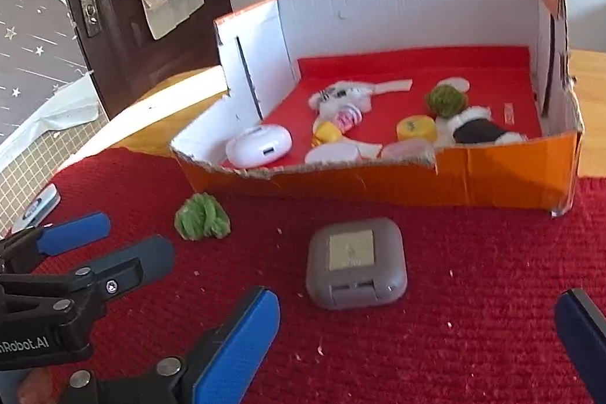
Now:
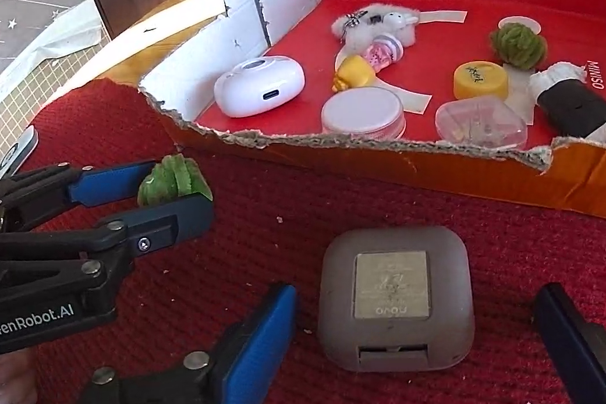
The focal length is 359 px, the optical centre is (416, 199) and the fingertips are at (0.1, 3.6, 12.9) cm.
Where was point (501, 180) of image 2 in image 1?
[417, 184]
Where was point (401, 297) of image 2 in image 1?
[357, 255]
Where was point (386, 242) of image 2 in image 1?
[348, 228]
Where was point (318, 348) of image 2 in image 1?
[306, 302]
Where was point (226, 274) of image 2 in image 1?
[243, 268]
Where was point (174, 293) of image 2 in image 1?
[204, 286]
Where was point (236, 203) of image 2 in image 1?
[247, 224]
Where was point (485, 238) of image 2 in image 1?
[416, 228]
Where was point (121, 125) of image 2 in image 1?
[141, 182]
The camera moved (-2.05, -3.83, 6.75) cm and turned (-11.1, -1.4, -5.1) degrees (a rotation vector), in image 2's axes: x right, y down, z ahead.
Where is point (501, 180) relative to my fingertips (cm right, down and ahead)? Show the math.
In image 1: (417, 184)
Lens distortion: small
Corrected for the turn = (417, 184) rotated by (11.1, 1.4, 5.1) degrees = (430, 113)
Disparity in x = 430 − 501 = -71 px
Pixels from centre = 430 − 416 = 14 px
Depth = (focal length × move right − pixels from centre × move ahead) ÷ disparity = (359 × (-2.05) − 14 × 6.75) ÷ (-71) = (-735.95 − 94.5) ÷ (-71) = -830.45 ÷ (-71) = 11.7 cm
Right of the camera = (x − centre x) × depth ÷ focal length = (501 − 416) × 11.7 ÷ 359 = 2.8 cm
Down from the camera = (y − centre y) × depth ÷ focal length = (180 − 199) × 11.7 ÷ 359 = -0.6 cm
From the fingertips = (right, down, depth) − fingertips = (2.8, -0.6, 11.7) − (0.1, 3.6, 12.9) = (2.7, -4.2, -1.2) cm
If I closed now, would that point be between the fingertips? no
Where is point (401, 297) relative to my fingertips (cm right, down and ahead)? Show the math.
In image 1: (357, 255)
Lens distortion: small
Corrected for the turn = (357, 255) rotated by (11.1, 1.4, 5.1) degrees = (365, 180)
Disparity in y = 180 − 297 = -117 px
Pixels from centre = 180 − 199 = -19 px
Depth = (focal length × move down − pixels from centre × move ahead) ÷ disparity = (359 × (-3.83) − (-19) × 6.75) ÷ (-117) = (-1374.97 − (-128.25)) ÷ (-117) = -1246.72 ÷ (-117) = 10.7 cm
Right of the camera = (x − centre x) × depth ÷ focal length = (401 − 416) × 10.7 ÷ 359 = -0.4 cm
Down from the camera = (y − centre y) × depth ÷ focal length = (297 − 199) × 10.7 ÷ 359 = 2.9 cm
From the fingertips = (right, down, depth) − fingertips = (-0.4, 2.9, 10.7) − (0.1, 3.6, 12.9) = (-0.5, -0.7, -2.2) cm
If I closed now, would that point be between the fingertips? maybe
